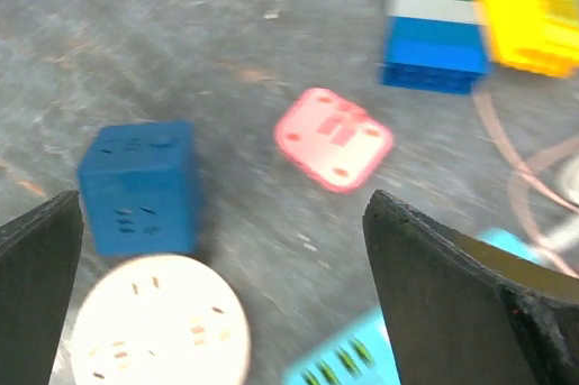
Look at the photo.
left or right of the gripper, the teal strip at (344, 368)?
Right.
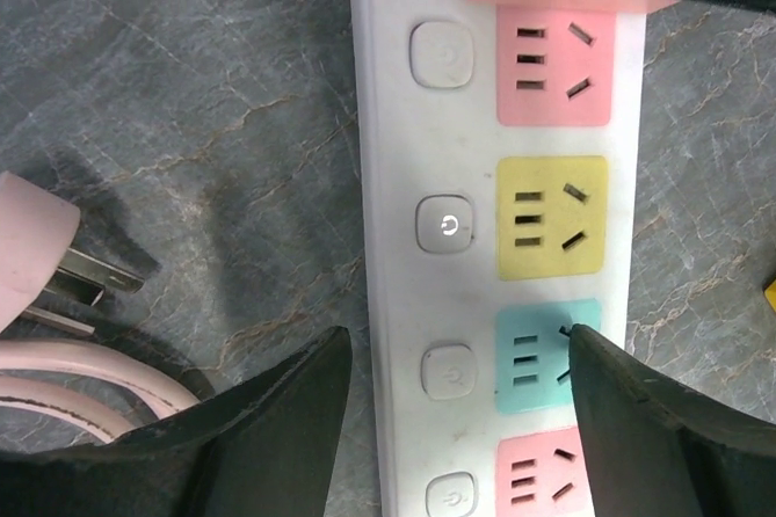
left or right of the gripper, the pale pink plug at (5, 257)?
Left.
